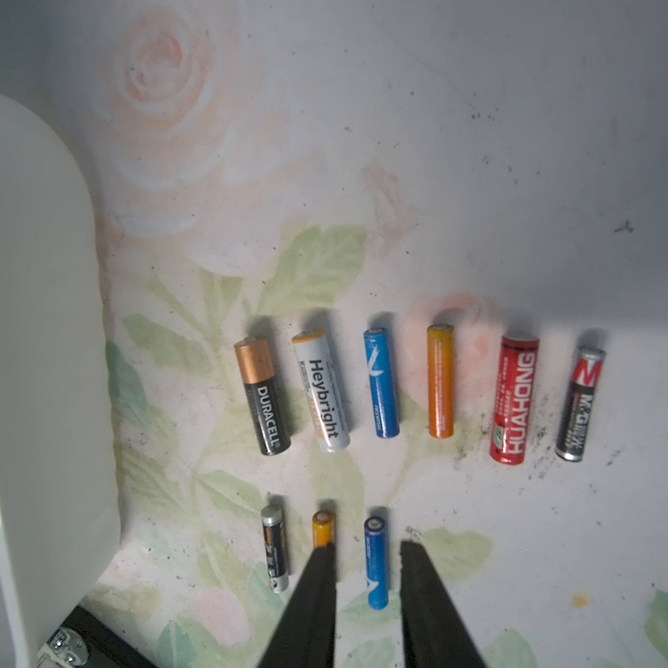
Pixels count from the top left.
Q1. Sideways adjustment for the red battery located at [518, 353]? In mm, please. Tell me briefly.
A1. About 59 millimetres to the right, I think.

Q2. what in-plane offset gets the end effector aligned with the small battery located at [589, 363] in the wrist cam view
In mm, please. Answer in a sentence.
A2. 85 millimetres to the right and 20 millimetres up should do it.

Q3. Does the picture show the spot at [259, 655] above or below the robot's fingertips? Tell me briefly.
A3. The spot at [259, 655] appears below the robot's fingertips in the picture.

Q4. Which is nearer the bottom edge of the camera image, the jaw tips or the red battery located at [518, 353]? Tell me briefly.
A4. The jaw tips are closer to the bottom edge than the red battery located at [518, 353].

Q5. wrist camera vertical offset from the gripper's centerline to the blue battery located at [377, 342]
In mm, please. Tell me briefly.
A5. Nudge it 22 millimetres up.

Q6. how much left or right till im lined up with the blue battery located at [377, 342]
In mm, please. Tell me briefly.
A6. 8 millimetres to the right, approximately.

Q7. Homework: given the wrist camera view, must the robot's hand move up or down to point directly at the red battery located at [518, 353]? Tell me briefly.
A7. Looks like up.

